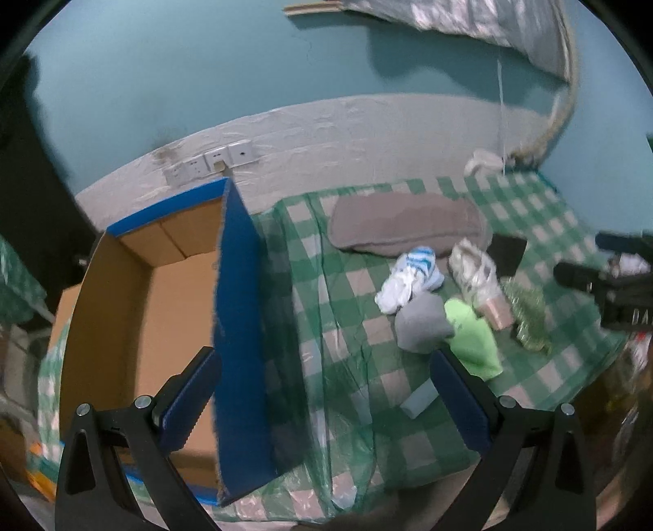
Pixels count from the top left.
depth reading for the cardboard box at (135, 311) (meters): 0.298
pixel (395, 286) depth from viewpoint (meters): 0.247
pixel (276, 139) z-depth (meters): 0.691
